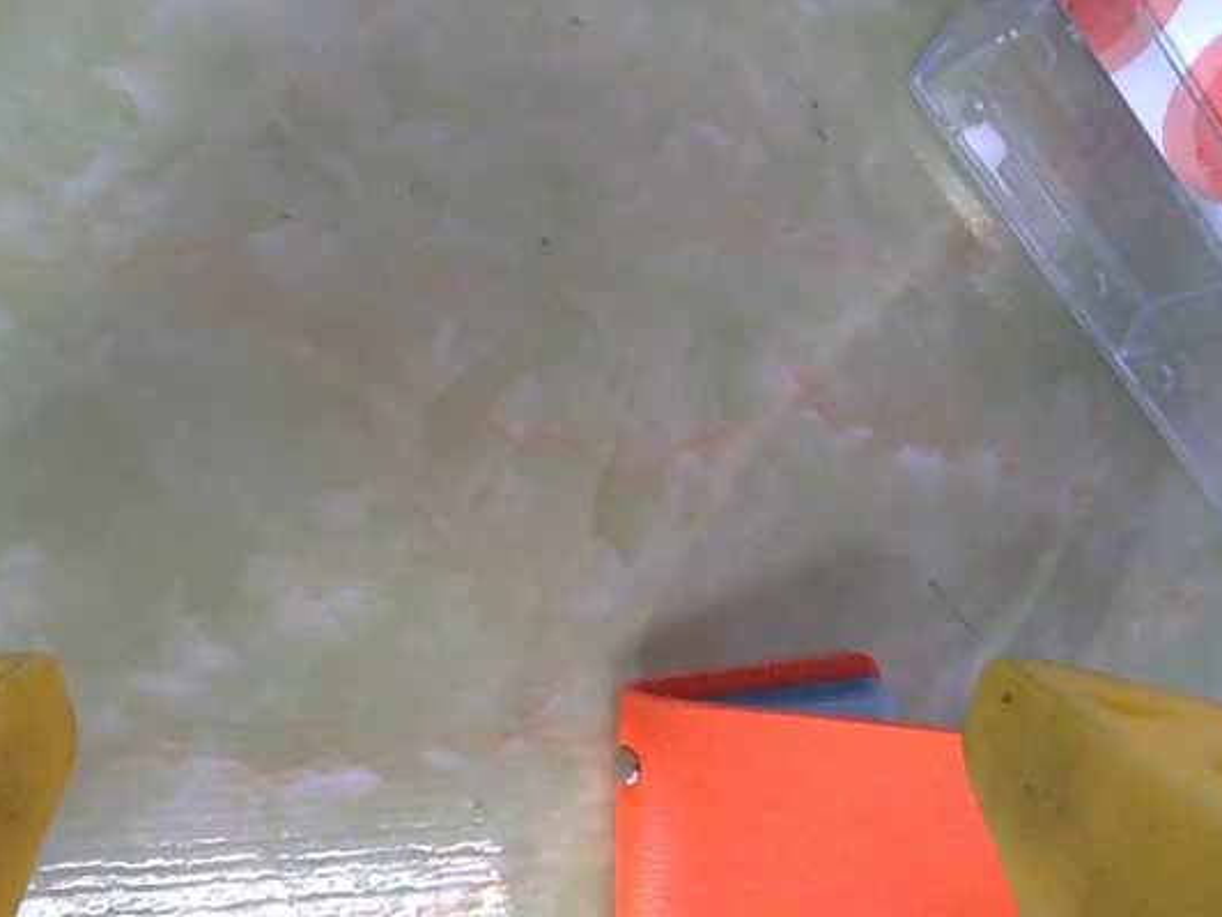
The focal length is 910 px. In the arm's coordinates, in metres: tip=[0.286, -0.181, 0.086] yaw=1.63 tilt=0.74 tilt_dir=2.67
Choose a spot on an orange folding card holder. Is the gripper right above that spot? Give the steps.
Orange folding card holder: at (759, 812)
Where the gripper would land: (346, 569)
Gap right in the image ≈ 0.074 m
Gap up in the image ≈ -0.045 m
Image right, in the arm's axes = (cos(yaw), sin(yaw)) = (cos(1.63), sin(1.63)) = (-0.059, 0.998)
Image up, in the arm's axes = (-sin(yaw), cos(yaw)) = (-0.998, -0.059)
Move = gap right × image right + gap up × image up = 0.074 × (-0.059, 0.998) + (-0.045) × (-0.998, -0.059) = (0.041, 0.077) m
Target = tip + move = (0.286, -0.181) + (0.041, 0.077) = (0.327, -0.104) m
Distance to move = √(0.041² + 0.077²) = 0.087 m
Lined up (within 0.02 m)? 0.087 ≥ 0.02, so no
